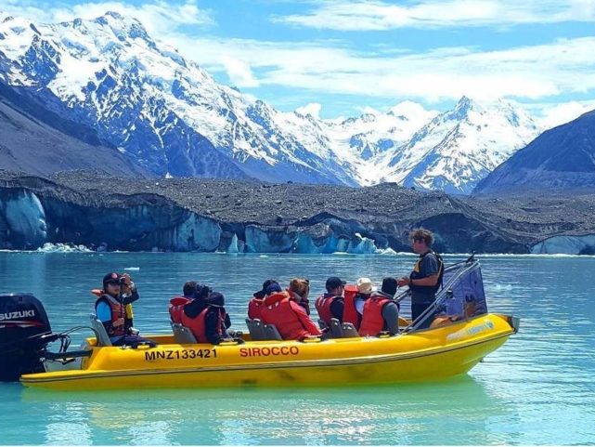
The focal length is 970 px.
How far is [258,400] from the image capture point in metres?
14.7

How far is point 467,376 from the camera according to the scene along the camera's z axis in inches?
666

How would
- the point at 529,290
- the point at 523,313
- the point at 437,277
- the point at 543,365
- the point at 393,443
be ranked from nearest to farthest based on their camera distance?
the point at 393,443 → the point at 437,277 → the point at 543,365 → the point at 523,313 → the point at 529,290

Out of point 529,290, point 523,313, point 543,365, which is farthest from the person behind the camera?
point 529,290

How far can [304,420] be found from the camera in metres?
13.5

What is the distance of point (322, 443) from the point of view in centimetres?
1224

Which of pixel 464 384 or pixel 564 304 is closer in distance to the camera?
pixel 464 384

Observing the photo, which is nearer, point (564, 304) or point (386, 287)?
point (386, 287)

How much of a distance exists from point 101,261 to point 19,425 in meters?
66.0

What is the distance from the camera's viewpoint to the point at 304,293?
15814mm

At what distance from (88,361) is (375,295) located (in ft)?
15.4

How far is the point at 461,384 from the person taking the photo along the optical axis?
53.2ft

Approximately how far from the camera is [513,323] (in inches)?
674

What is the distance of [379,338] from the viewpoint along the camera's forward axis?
1552 cm

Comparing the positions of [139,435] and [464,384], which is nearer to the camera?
[139,435]

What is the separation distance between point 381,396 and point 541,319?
15.2m

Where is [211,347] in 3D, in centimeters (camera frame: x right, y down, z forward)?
(-135, 194, 1526)

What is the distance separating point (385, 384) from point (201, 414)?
11.3ft

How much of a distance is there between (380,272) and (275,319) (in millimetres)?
47568

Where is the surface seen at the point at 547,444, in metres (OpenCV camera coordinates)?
(3.19, 2.83, 12.47)

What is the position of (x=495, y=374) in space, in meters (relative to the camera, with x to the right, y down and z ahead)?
(3.55, 2.70, 17.48)

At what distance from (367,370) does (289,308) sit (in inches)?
62.6

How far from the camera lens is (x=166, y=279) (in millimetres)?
50571
